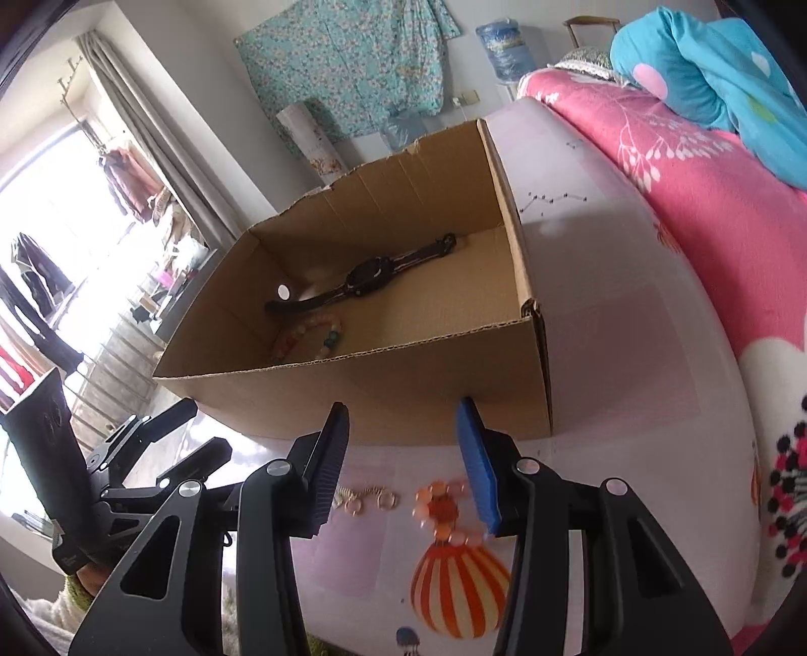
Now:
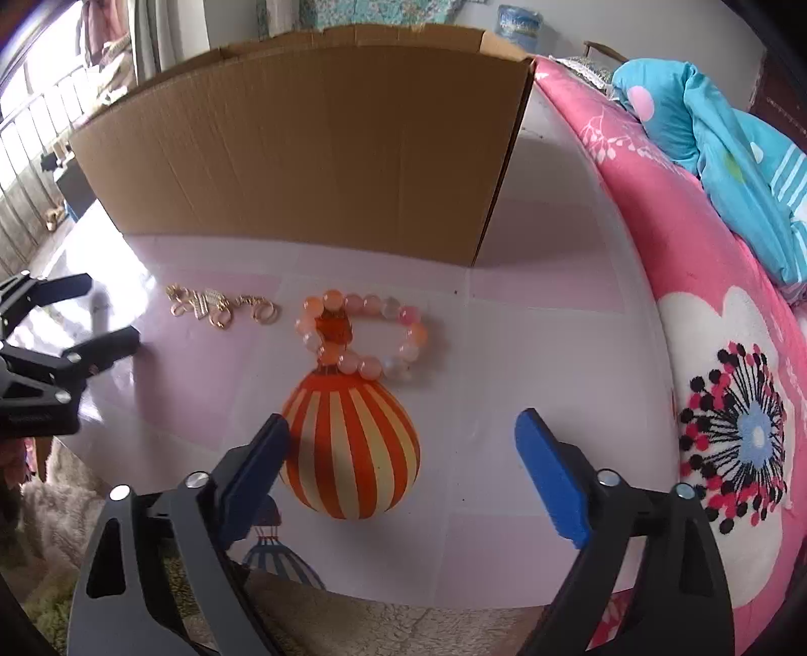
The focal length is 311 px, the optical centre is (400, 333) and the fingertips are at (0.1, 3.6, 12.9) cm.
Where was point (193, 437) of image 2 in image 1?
[350, 594]
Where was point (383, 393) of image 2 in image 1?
[488, 554]
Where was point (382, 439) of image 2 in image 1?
[490, 591]
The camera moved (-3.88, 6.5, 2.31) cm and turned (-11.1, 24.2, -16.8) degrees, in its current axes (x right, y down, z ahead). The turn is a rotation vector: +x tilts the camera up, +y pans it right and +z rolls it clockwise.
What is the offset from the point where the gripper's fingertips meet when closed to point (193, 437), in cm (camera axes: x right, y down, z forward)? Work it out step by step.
Match in image 1: (350, 594)
Lens distortion: too large to triangulate
Estimated depth ≈ 11.2 cm
Right of the camera ≈ -9.3 cm
Down from the camera ≈ 4.7 cm
From the fingertips = (right, down, depth) − fingertips = (-9.3, 4.7, 11.2) − (0.1, 3.6, 12.9) = (-9.4, 1.1, -1.7) cm
Would the fingertips close on that exact spot? no
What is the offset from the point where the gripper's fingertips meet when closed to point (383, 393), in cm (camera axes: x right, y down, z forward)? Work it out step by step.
Match in image 1: (488, 554)
Lens distortion: too large to triangulate
Estimated depth ≈ 12.7 cm
Right of the camera = (x − centre x) × depth ÷ focal length = (383 − 400) × 12.7 ÷ 311 = -0.7 cm
Down from the camera = (y − centre y) × depth ÷ focal length = (393 − 333) × 12.7 ÷ 311 = 2.5 cm
From the fingertips = (right, down, depth) − fingertips = (-0.7, 2.5, 12.7) − (0.1, 3.6, 12.9) = (-0.8, -1.1, -0.2) cm
Would the fingertips close on that exact spot? maybe
